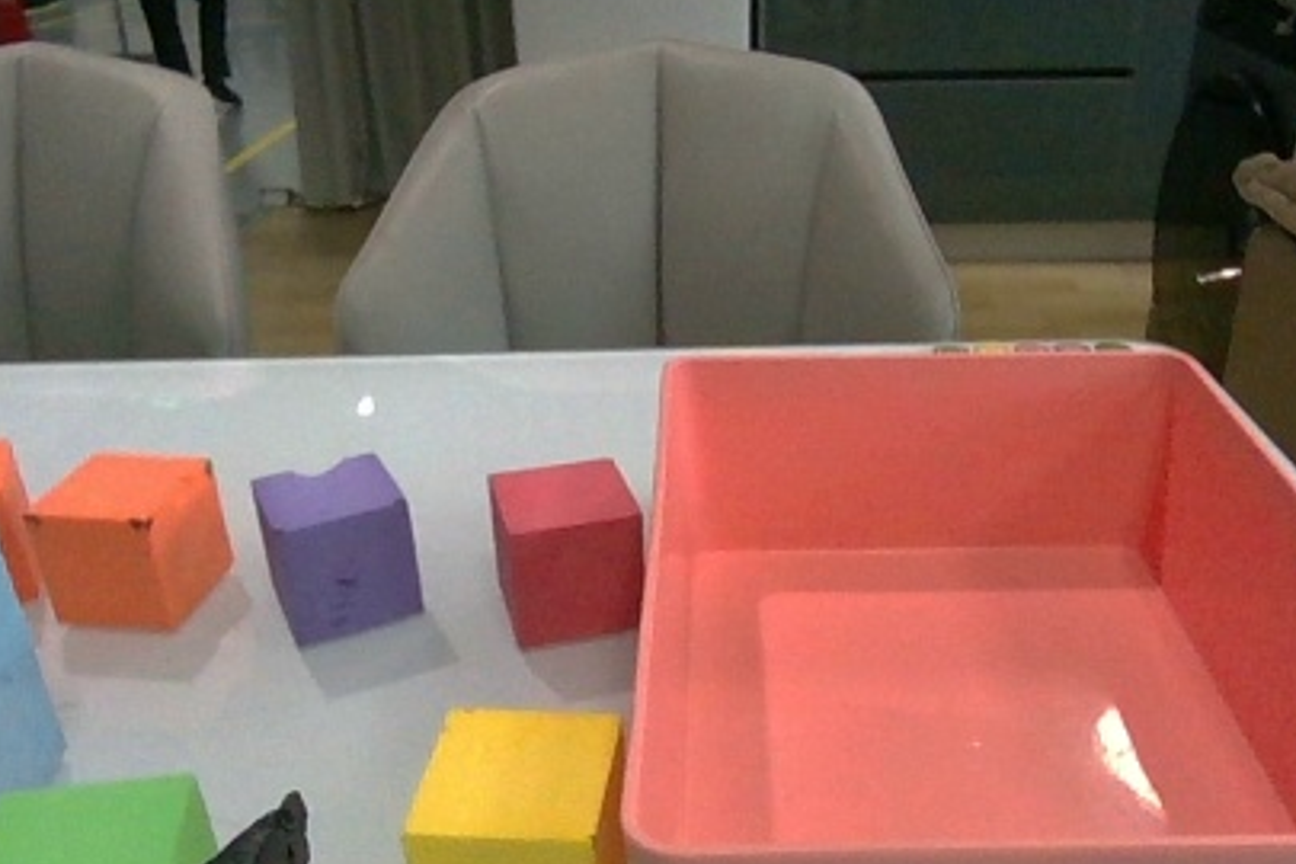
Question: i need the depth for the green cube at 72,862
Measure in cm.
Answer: 37.7 cm.

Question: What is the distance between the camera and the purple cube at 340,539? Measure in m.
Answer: 0.561 m.

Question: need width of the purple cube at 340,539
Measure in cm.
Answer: 6.2 cm.

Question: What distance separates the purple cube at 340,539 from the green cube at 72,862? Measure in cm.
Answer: 21.0 cm.

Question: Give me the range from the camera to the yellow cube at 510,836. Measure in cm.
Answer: 38.0 cm.

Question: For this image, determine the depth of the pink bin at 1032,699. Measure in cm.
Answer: 53.4 cm.

